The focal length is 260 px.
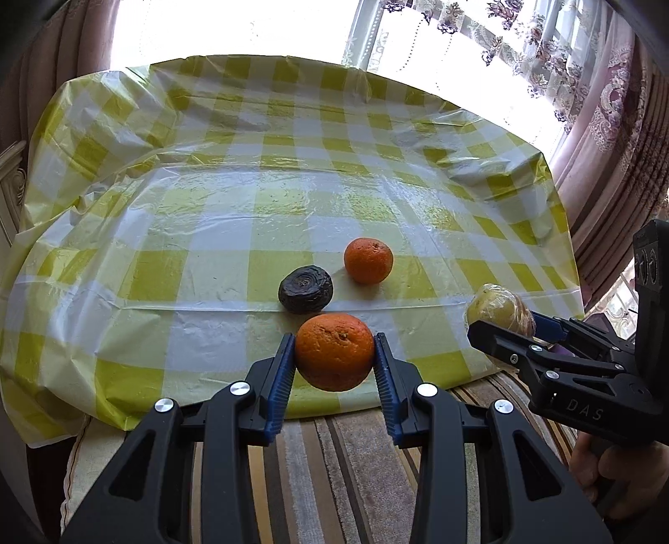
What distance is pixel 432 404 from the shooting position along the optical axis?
69mm

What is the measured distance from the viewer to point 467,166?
18.36 inches

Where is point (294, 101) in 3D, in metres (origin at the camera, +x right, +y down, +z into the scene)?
(-0.092, -0.386, 0.463)

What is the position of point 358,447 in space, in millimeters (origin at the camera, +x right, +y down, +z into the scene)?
(13, 97, 124)

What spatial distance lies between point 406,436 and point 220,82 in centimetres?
63.8

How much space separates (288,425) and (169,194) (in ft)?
0.91

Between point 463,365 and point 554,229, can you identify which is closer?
point 463,365

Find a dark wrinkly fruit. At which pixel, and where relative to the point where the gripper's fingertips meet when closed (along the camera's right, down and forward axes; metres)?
(305,290), offset (-0.021, -0.026, 0.041)

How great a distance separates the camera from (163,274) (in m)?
0.18

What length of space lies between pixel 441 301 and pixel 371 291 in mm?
72

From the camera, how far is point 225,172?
0.30 meters

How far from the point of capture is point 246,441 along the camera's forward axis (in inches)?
2.47

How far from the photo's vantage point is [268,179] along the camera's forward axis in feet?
1.01

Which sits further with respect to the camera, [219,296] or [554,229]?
[554,229]

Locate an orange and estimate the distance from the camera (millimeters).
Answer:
[335, 350], 101 millimeters

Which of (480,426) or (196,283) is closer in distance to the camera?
(480,426)

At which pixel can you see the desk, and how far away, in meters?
[208, 234], 0.220 meters

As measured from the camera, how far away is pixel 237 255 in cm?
21.2

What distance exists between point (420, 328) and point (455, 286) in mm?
80

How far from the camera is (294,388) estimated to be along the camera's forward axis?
14.9 centimetres
